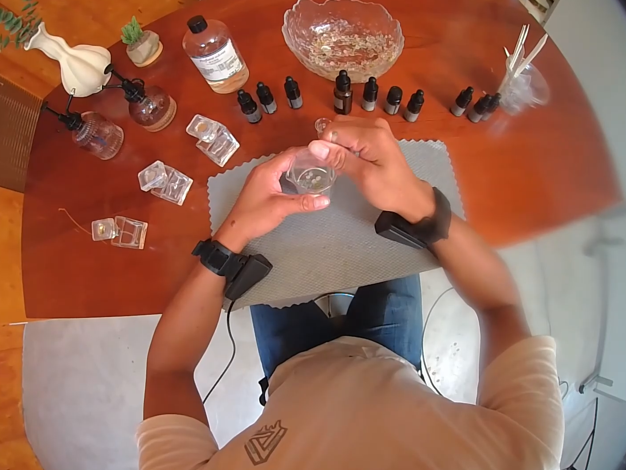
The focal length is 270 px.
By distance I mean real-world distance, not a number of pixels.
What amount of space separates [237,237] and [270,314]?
330mm

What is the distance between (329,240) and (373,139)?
179mm

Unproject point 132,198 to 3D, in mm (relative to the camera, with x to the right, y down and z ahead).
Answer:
(-331, -69, 424)

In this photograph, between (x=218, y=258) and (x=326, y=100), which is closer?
(x=218, y=258)

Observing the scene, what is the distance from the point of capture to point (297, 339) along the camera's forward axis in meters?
0.566

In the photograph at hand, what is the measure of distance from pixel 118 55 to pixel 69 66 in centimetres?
14.7

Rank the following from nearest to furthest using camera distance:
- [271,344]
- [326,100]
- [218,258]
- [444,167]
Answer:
[218,258] → [444,167] → [326,100] → [271,344]

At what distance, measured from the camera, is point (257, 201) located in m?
0.318

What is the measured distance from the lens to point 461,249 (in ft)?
0.976

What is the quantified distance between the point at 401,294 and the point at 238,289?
40.2cm

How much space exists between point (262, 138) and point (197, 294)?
262 mm

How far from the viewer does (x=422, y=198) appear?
267 mm

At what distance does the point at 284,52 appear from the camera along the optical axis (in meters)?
0.414

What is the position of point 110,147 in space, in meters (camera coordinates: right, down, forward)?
(-0.392, -0.178, 0.409)

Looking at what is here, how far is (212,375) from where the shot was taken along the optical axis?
3.501 ft

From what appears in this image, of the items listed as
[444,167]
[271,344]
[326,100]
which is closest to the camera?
[444,167]

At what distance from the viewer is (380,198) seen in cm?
25.2

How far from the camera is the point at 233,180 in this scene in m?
0.395

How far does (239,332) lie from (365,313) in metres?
0.682

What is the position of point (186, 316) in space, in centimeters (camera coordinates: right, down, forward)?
(-16.2, 10.8, 31.7)

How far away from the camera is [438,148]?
0.379m

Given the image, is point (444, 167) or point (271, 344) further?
point (271, 344)
